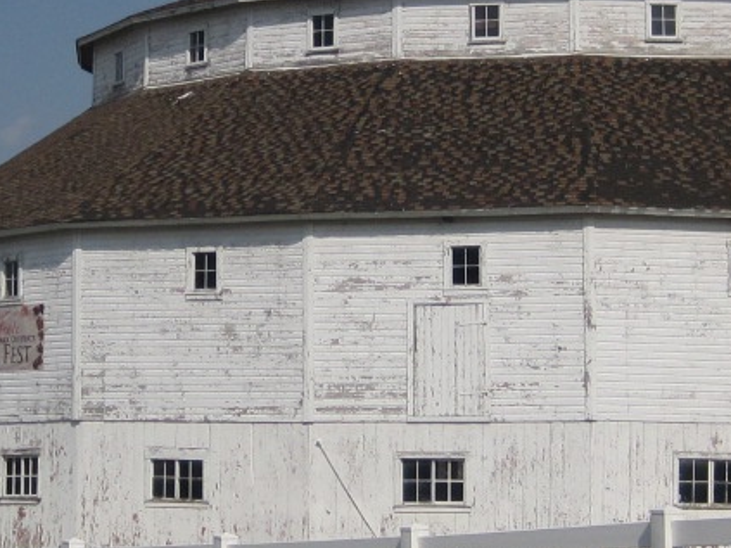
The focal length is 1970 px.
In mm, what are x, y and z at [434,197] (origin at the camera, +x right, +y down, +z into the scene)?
(1043, -1148, 29730)

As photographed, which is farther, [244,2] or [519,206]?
[244,2]

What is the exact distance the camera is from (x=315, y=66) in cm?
3479

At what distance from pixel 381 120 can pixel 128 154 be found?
4718 millimetres

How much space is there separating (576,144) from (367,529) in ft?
22.0

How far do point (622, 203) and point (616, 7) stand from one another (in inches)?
239

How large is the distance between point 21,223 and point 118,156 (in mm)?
2307

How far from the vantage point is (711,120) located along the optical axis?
104 ft

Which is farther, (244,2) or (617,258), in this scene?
(244,2)

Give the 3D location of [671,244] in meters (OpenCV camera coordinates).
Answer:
(4.57, -0.44, 29.46)

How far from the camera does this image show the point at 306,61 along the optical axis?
34.9 metres

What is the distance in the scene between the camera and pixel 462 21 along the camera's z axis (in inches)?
1344

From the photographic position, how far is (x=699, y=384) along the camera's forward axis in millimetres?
29278

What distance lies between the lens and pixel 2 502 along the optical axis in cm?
3303

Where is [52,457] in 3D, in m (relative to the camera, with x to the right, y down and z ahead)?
(-5.11, 2.99, 32.18)

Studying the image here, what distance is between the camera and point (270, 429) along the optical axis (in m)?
30.5

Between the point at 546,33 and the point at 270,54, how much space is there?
199 inches

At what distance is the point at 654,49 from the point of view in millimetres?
33855

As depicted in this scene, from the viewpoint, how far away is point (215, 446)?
101 feet

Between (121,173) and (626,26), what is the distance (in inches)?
354
